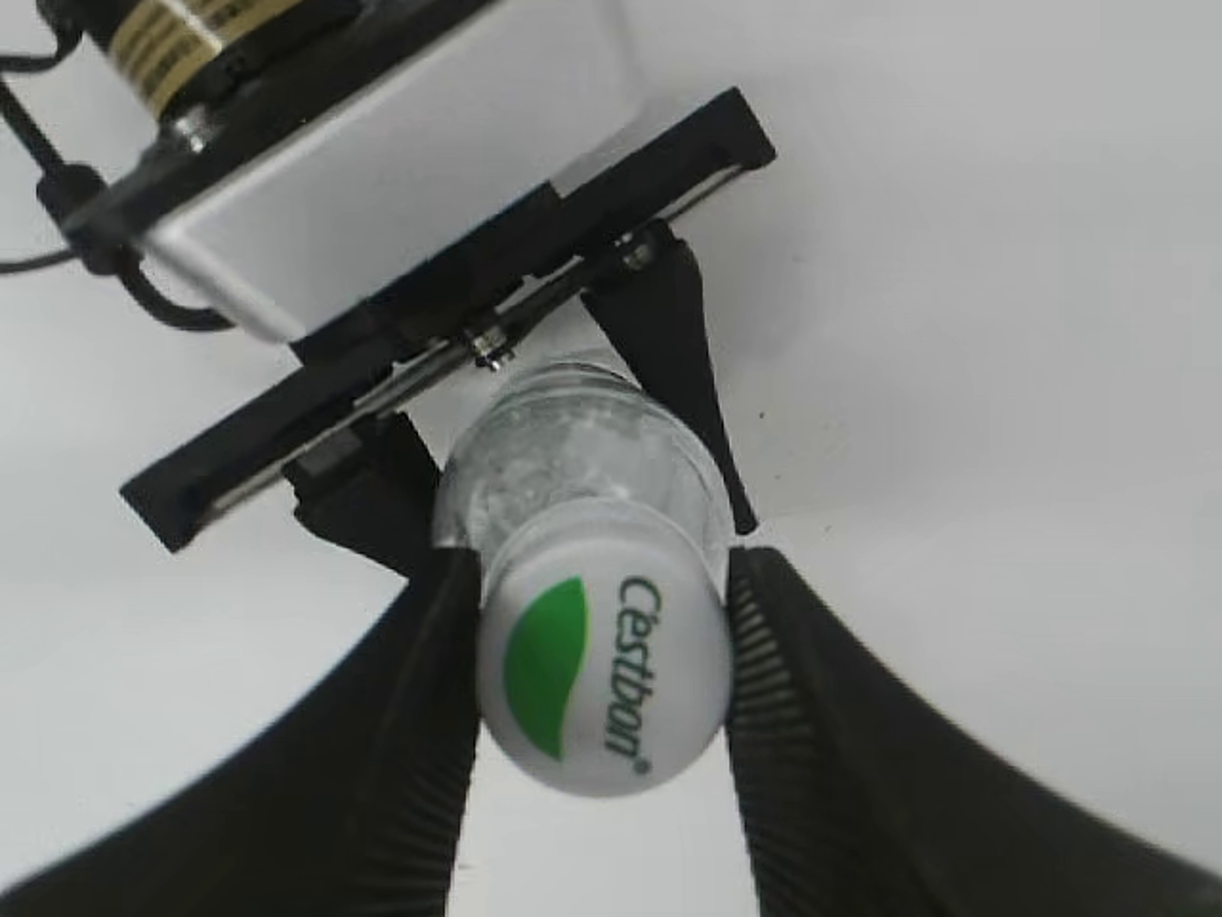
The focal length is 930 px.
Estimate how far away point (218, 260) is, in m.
0.118
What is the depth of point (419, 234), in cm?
12.4
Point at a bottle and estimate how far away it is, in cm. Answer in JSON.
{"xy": [592, 505], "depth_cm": 11.3}
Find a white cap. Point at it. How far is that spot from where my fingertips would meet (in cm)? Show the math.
Where the fingertips would meet: pixel (606, 619), depth: about 12.1 cm
White cap: pixel (604, 639), depth: about 10.3 cm
Forward = object depth - fingertip depth = 10.3 - 12.1 = -1.8 cm
Right of the fingertips: about 0.0 cm
Down from the fingertips: about -0.2 cm
Total distance = sqrt(forward^2 + right^2 + down^2) = sqrt((-1.8)^2 + 0.0^2 + (-0.2)^2) = 1.8 cm
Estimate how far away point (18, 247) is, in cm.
26.5
